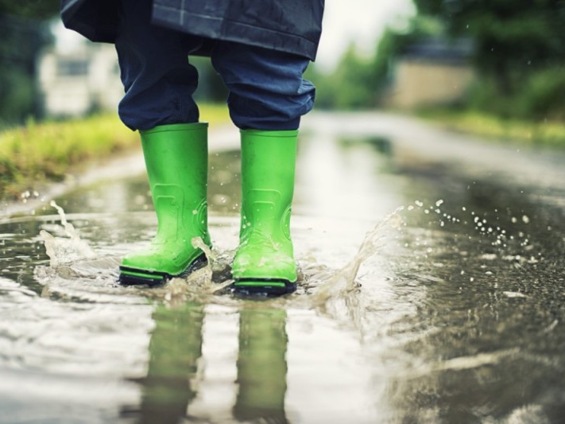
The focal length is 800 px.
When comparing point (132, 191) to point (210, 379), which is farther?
point (132, 191)

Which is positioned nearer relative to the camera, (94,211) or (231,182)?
(94,211)

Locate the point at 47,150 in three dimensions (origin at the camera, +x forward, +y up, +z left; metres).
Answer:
(4.73, 0.36, 1.40)

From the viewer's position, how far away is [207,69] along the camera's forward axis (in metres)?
24.0

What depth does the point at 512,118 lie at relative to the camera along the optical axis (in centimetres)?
1684

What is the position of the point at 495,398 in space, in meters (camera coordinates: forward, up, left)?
(1.25, -0.29, -0.34)

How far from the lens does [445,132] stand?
14152mm

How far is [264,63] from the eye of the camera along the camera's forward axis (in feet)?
6.61

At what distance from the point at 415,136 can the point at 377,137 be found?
31.4 inches

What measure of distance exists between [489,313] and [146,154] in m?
1.02

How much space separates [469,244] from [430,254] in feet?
0.94

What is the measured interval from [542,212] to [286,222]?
2.00m

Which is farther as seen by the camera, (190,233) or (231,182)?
(231,182)

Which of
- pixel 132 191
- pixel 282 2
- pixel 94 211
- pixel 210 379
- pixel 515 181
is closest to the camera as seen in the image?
pixel 210 379

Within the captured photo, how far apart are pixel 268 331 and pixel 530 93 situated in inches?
592

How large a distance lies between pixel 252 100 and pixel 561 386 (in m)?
1.10

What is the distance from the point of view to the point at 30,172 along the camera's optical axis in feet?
13.5

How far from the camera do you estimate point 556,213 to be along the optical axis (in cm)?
369

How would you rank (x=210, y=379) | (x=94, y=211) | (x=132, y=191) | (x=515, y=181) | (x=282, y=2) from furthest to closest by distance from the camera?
(x=515, y=181) → (x=132, y=191) → (x=94, y=211) → (x=282, y=2) → (x=210, y=379)

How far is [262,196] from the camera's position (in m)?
2.12

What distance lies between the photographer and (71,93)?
10293 millimetres

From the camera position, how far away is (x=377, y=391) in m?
1.28

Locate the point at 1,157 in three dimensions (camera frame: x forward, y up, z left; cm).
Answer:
(395, 27, 139)
